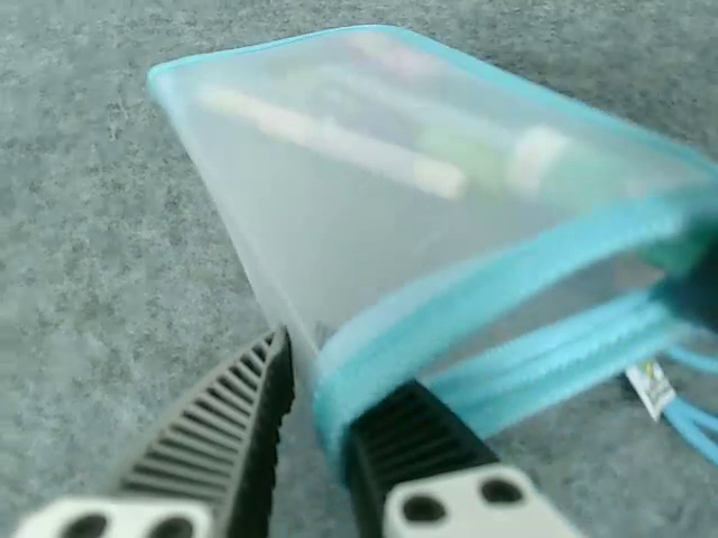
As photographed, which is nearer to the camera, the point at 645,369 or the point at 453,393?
the point at 453,393

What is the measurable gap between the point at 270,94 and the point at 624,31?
18.0 centimetres

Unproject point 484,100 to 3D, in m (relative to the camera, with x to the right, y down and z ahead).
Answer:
(0.053, -0.072, 0.212)

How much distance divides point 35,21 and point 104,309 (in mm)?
195

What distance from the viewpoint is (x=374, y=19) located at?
27.3 centimetres

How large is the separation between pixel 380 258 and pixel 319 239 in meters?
0.02

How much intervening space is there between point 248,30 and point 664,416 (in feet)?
0.88

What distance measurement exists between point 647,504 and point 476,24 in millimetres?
225

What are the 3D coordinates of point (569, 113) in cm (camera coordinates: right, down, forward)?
(8.8, -6.6, 21.0)

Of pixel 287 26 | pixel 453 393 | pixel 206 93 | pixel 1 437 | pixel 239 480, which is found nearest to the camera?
pixel 239 480

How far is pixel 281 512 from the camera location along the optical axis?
15.9 cm

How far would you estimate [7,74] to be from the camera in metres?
0.26

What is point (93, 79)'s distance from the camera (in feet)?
0.85

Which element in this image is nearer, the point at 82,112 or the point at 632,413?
the point at 632,413

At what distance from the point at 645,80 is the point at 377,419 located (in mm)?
233

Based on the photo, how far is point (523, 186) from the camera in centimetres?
18.6

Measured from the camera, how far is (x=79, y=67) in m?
0.26

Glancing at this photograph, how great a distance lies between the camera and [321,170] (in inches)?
7.49

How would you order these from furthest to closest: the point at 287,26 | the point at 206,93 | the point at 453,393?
1. the point at 287,26
2. the point at 206,93
3. the point at 453,393

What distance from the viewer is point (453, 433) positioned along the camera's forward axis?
0.08 meters

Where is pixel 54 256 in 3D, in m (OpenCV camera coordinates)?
(-0.122, -0.006, 0.204)

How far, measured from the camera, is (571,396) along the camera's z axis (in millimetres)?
173

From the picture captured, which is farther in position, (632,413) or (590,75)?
(590,75)
